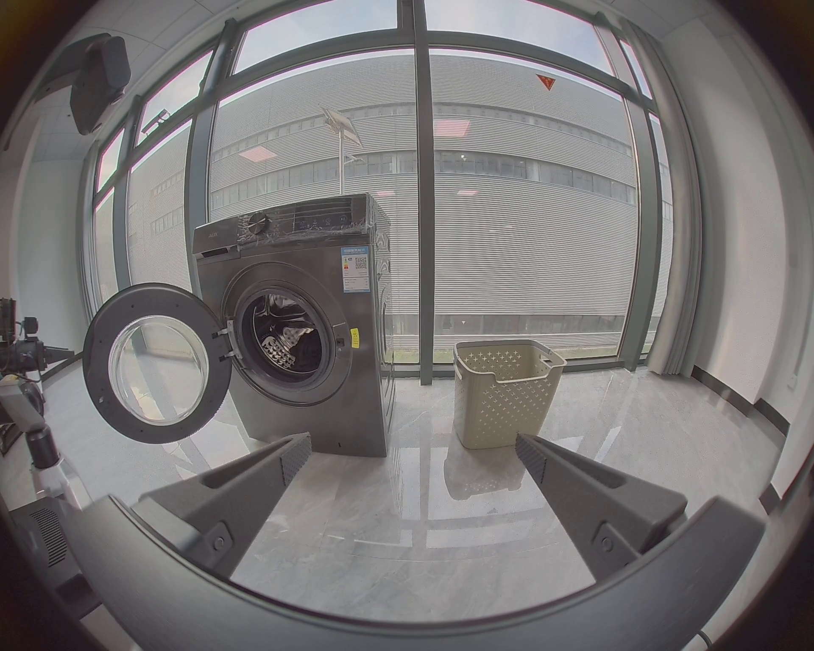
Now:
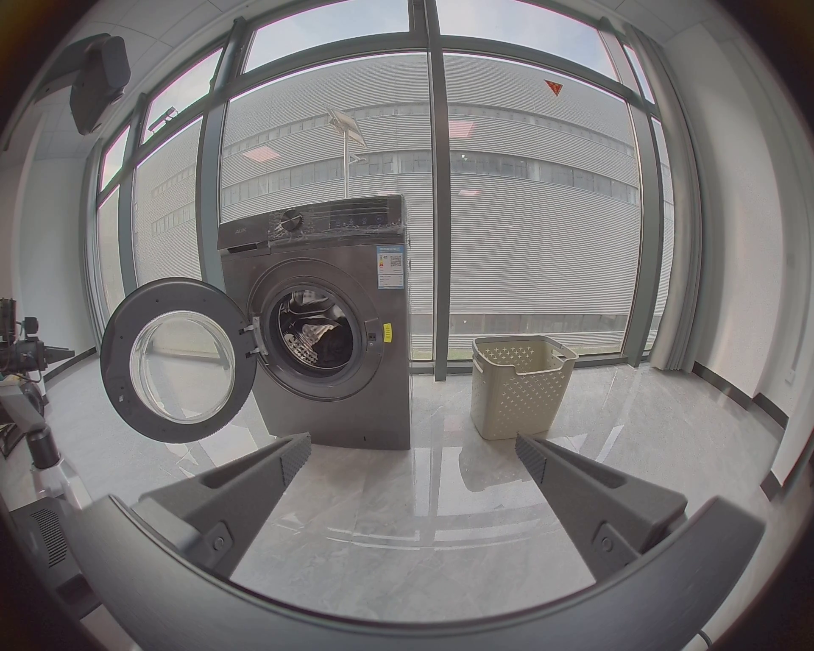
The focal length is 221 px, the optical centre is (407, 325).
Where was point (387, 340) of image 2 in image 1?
[354, 345]
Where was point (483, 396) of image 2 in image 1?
[464, 403]
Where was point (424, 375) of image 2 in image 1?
[409, 379]
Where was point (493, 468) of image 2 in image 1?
[472, 480]
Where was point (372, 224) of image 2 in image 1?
[335, 225]
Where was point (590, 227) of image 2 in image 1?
[584, 225]
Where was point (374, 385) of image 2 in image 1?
[345, 391]
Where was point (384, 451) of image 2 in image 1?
[360, 458]
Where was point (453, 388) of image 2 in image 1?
[438, 393]
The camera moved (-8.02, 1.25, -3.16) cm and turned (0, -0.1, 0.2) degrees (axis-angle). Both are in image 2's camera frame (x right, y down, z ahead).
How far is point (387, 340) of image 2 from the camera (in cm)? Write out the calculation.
Match in image 1: (354, 345)
Lens distortion: small
With the camera's turn undone = (354, 345) rotated by (0, 0.1, -0.2) degrees = (354, 345)
Shift in x = 354 - 387 = -33 px
Pixels from centre = 354 - 407 = -53 px
Depth = (focal length × move right - pixels from centre × move ahead) / shift = (221 × (-8.02) - (-53) × (-3.16)) / (-33) = (-1772.42 - 167.48) / (-33) = -1939.9 / (-33) = 58.8 cm
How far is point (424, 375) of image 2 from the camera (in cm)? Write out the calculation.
Match in image 1: (409, 379)
Lens distortion: small
With the camera's turn undone = (409, 379) rotated by (0, 0.1, -0.2) degrees = (410, 379)
Shift in x = 410 - 424 = -14 px
Pixels from centre = 410 - 407 = 3 px
Depth = (focal length × move right - pixels from centre × move ahead) / shift = (221 × (-8.02) - 3 × (-3.16)) / (-14) = (-1772.42 - (-9.48)) / (-14) = -1762.94 / (-14) = 125.9 cm
